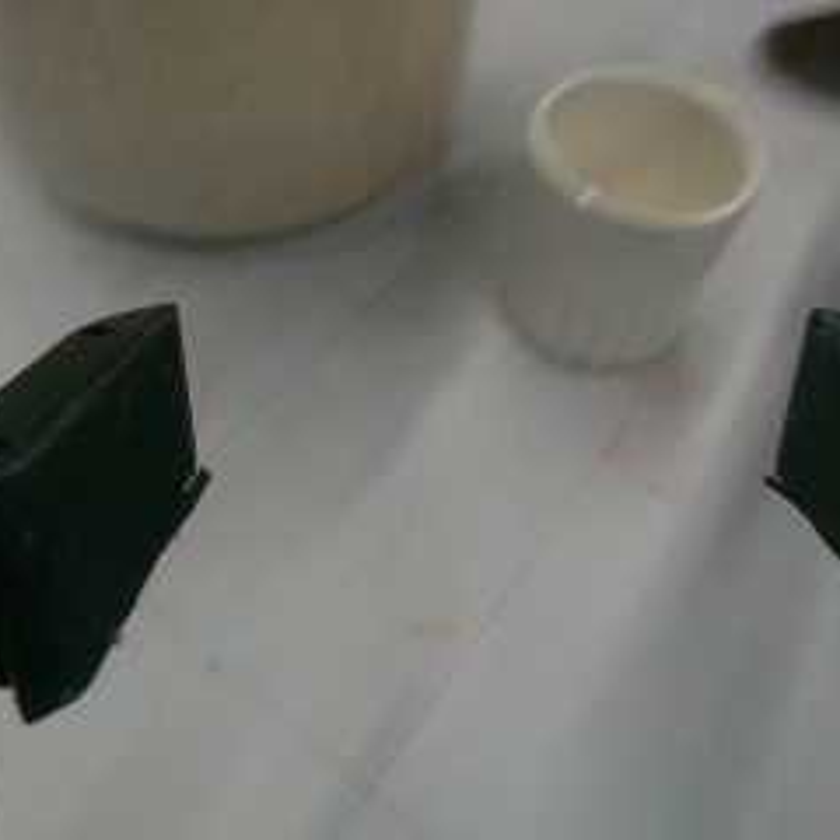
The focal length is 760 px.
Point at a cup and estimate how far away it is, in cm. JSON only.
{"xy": [645, 152], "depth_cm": 22.9}
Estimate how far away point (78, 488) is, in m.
0.075
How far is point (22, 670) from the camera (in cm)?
7.2
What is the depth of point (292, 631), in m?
0.199
